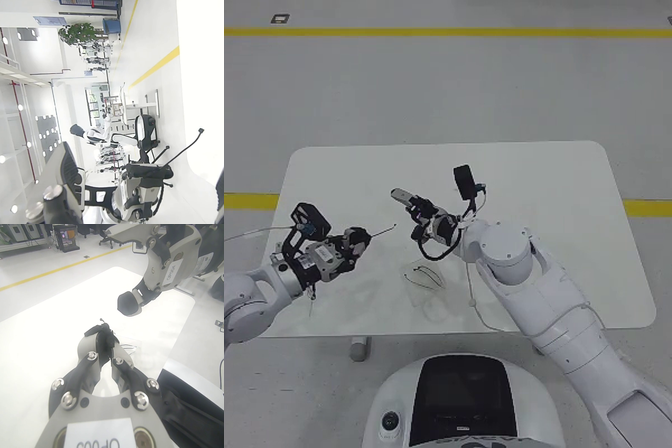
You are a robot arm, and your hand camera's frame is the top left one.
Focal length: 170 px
What distance separates point (1, 10) from the camera?
[A] 2.35 meters
[B] 5.06 meters
-> B
For this image, determine the depth of point (140, 144).
[A] 18.51 meters
[B] 5.38 meters
[C] 2.90 meters
[D] 9.98 meters
-> C
Need the closer of point (192, 193) and point (204, 221) to the camera.
[A] point (192, 193)
[B] point (204, 221)
-> B
What is the distance between the camera and point (14, 6)?
[A] 2.65 meters
[B] 5.06 meters
-> B
What depth would a depth sensor at the camera report for point (174, 93)?
[A] 2.06 meters
[B] 1.00 meters
-> A
Where along the depth axis is point (76, 10), counting from the camera?
[A] 3.11 meters
[B] 5.10 meters
-> B
